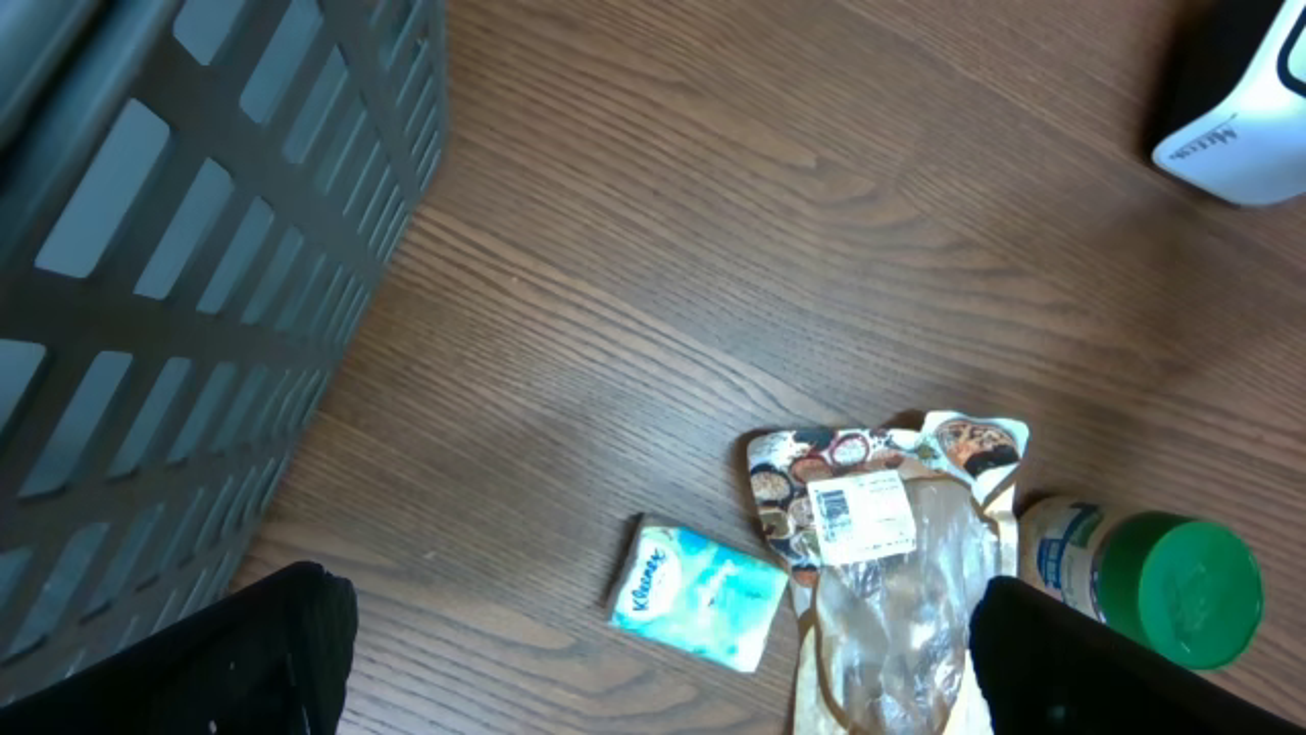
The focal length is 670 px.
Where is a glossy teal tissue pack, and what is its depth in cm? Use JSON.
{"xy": [696, 593], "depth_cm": 30.9}
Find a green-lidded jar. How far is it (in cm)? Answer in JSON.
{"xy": [1153, 570], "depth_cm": 28.8}
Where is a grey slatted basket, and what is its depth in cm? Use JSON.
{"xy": [225, 135], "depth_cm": 12.7}
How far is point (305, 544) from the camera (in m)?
0.310
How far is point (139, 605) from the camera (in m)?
0.193
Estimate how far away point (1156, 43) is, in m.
0.409
